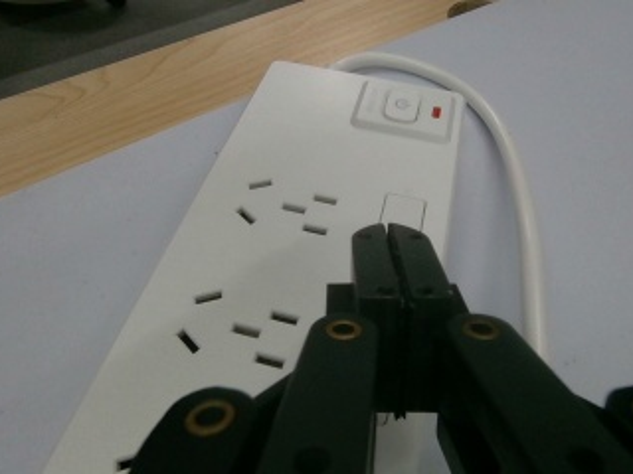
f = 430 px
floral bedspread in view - Nope.
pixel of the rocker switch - (400, 107)
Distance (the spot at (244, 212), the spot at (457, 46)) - 17.1 cm.
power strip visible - Yep.
